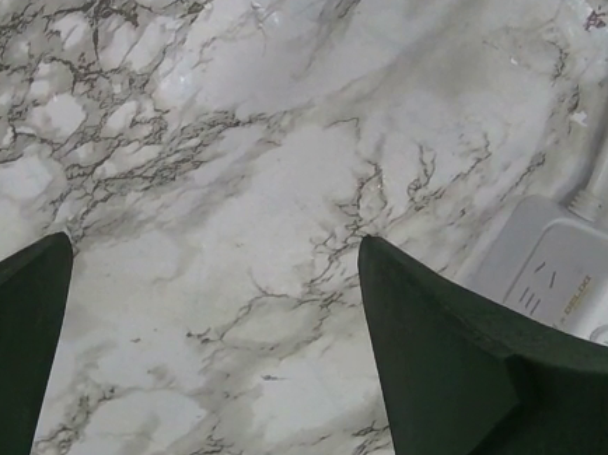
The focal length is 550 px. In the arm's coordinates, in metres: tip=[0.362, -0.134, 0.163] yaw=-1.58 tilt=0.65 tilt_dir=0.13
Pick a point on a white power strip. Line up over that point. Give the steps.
White power strip: pixel (552, 269)
Going straight down, the gripper lands at: (254, 151)
Error right in the image ≈ 0.133 m
Error up in the image ≈ -0.040 m
Image right, in the arm's axes = (cos(yaw), sin(yaw)) = (cos(-1.58), sin(-1.58)) = (-0.009, -1.000)
Image up, in the arm's axes = (-sin(yaw), cos(yaw)) = (1.000, -0.009)
Move = error right · image right + error up · image up = 0.133 · (-0.009, -1.000) + (-0.040) · (1.000, -0.009) = (-0.041, -0.133) m
Goal = tip + move = (0.362, -0.134) + (-0.041, -0.133) = (0.321, -0.267) m
Distance to move = √((-0.041)² + (-0.133)²) = 0.139 m
Lined up to begin with (within 0.02 m)? 0.139 ≥ 0.02, so no
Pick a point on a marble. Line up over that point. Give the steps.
Marble: pixel (223, 59)
Going straight down, the gripper lands at: (254, 151)
Error right in the image ≈ -0.015 m
Error up in the image ≈ 0.048 m
Image right, in the arm's axes = (cos(yaw), sin(yaw)) = (cos(-1.58), sin(-1.58)) = (-0.009, -1.000)
Image up, in the arm's axes = (-sin(yaw), cos(yaw)) = (1.000, -0.009)
Move = error right · image right + error up · image up = -0.015 · (-0.009, -1.000) + 0.048 · (1.000, -0.009) = (0.048, 0.015) m
Goal = tip + move = (0.362, -0.134) + (0.048, 0.015) = (0.410, -0.119) m
Distance to move = √(0.048² + 0.015²) = 0.050 m
Lined up to begin with (within 0.02 m)? 0.050 ≥ 0.02, so no
